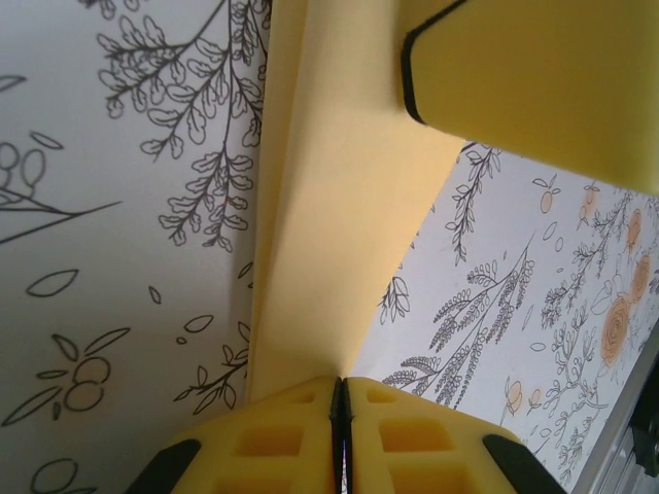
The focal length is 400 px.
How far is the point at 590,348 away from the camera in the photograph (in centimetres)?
19.9

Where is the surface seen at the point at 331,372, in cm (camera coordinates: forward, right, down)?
(9.4, 0.0, 2.9)

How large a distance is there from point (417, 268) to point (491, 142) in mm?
50

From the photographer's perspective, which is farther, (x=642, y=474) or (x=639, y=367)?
(x=642, y=474)

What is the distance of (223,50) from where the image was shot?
69 mm

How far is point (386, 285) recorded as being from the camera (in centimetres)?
9.9

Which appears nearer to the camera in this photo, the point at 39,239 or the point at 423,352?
the point at 39,239

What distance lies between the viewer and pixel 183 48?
0.07 m

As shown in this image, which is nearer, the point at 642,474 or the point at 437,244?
the point at 437,244

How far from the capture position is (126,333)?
65 mm

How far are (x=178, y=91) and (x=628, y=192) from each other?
0.728 ft

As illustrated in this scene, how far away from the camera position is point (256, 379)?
3.17 inches

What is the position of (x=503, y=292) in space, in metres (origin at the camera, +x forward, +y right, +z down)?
(0.138, 0.059, 0.016)

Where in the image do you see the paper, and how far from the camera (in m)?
[340, 226], 0.083 m

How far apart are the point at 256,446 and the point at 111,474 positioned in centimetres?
2.4

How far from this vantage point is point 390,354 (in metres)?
0.11

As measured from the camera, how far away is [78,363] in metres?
0.06

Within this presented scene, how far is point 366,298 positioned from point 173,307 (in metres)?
0.04
